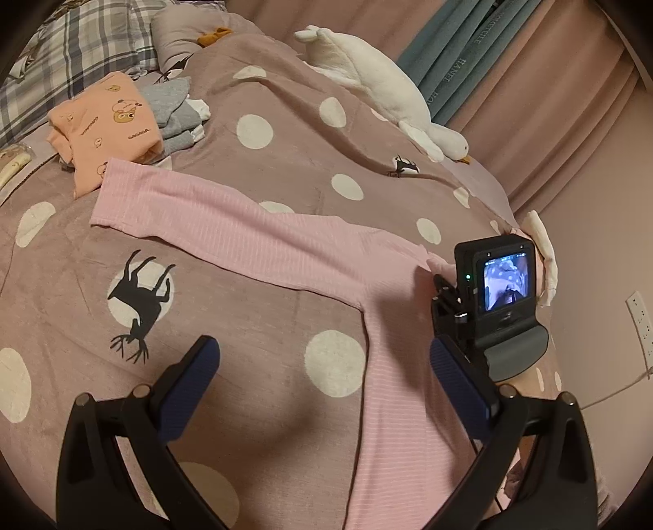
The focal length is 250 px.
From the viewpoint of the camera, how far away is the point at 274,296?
254mm

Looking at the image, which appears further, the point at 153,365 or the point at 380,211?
the point at 380,211

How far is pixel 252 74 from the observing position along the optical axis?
367 millimetres

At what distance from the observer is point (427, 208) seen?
526 mm

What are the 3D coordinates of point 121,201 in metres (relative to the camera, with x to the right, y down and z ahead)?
(-0.237, -0.076, 0.208)

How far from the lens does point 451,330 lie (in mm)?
208

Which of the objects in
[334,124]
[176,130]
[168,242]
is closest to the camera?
[168,242]

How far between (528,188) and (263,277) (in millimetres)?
1699

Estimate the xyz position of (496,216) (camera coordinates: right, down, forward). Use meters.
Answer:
(0.583, -0.175, 0.707)

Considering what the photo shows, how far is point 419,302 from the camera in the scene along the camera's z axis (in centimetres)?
34.9

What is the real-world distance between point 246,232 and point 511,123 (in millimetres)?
1478

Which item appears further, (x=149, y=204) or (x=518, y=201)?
(x=518, y=201)

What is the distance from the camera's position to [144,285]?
0.187 metres

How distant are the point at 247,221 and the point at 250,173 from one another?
0.106 m

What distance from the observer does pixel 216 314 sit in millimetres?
211

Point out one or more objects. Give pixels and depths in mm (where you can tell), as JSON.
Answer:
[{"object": "bed", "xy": [229, 285], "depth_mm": 235}, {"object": "curtains", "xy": [551, 82]}, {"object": "white plush goose", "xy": [379, 85], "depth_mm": 518}, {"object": "folded peach garment", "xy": [106, 121]}]

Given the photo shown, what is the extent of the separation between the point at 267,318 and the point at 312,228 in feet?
0.484

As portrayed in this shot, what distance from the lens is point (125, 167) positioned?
210mm
